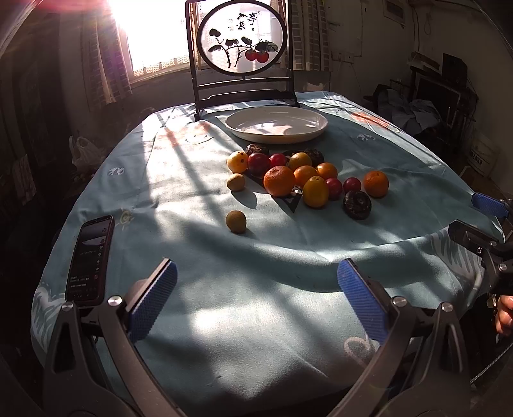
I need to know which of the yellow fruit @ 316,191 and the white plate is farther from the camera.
the white plate
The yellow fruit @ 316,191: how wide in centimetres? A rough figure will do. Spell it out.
four centimetres
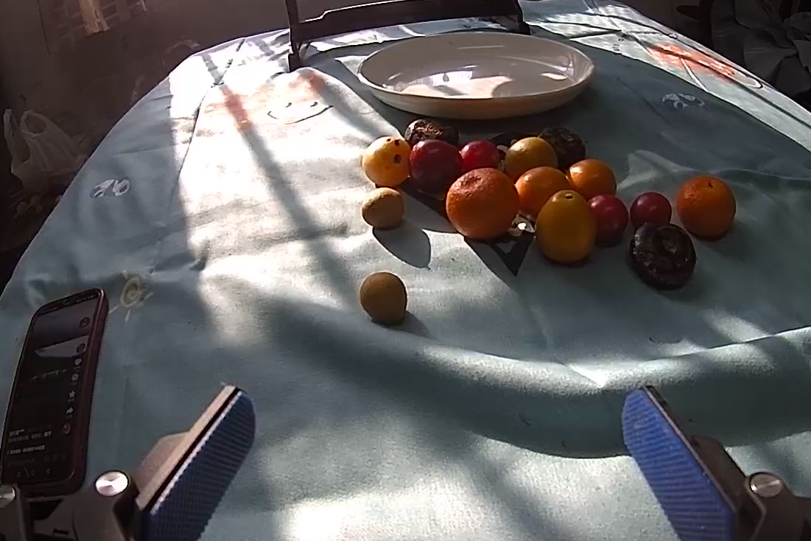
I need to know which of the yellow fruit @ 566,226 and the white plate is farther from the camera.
the white plate
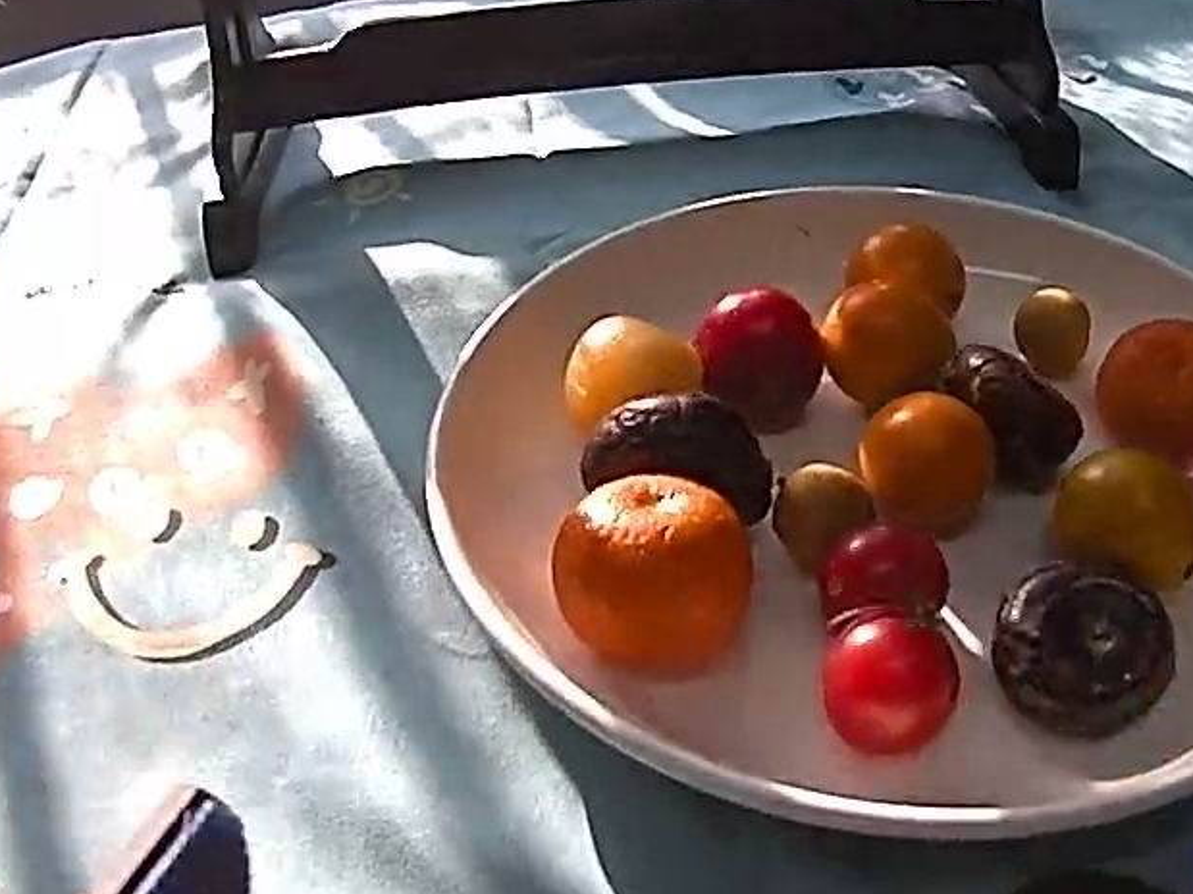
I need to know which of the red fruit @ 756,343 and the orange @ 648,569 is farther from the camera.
the red fruit
